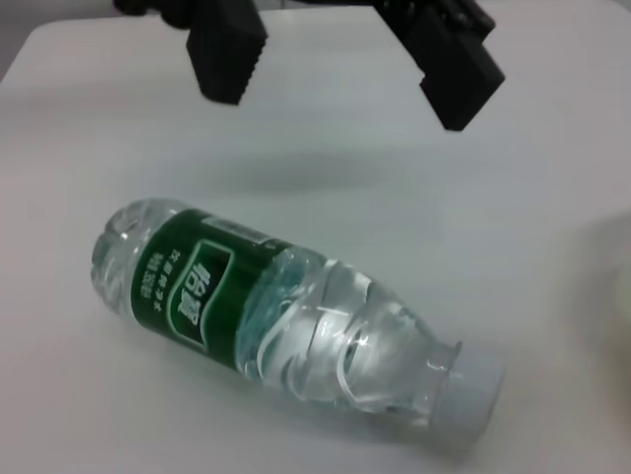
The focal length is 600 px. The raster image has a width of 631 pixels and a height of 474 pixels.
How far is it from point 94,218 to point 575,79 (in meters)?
0.39

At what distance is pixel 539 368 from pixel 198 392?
0.15 metres

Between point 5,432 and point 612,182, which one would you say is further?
point 612,182

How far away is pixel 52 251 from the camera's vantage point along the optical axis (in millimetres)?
337

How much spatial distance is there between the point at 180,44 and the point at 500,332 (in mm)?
406

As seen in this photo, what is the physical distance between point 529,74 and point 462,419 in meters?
0.37

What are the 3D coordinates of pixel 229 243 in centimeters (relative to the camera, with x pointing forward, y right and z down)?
(25.1, -3.5, 0.2)

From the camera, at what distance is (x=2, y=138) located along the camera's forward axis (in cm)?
43.1

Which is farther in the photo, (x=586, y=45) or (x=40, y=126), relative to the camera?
(x=586, y=45)

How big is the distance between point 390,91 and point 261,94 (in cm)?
10.2

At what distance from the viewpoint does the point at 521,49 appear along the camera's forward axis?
1.783ft

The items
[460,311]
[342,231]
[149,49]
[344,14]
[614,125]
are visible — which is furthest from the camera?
[344,14]

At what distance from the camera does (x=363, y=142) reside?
0.42 meters

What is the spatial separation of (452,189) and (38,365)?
9.83 inches

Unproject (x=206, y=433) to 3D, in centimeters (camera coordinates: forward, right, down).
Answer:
(24.9, -4.4, 8.0)

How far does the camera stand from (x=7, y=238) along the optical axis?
0.35 m

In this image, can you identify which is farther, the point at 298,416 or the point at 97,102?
the point at 97,102

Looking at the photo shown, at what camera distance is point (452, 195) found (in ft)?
1.23

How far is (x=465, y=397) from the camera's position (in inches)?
8.54

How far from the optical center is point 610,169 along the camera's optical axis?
39.5 cm

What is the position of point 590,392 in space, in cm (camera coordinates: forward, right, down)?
(26.2, 11.9, 6.7)

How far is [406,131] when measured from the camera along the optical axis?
0.43 m

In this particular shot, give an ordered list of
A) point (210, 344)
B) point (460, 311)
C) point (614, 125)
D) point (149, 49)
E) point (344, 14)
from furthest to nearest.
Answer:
1. point (344, 14)
2. point (149, 49)
3. point (614, 125)
4. point (460, 311)
5. point (210, 344)
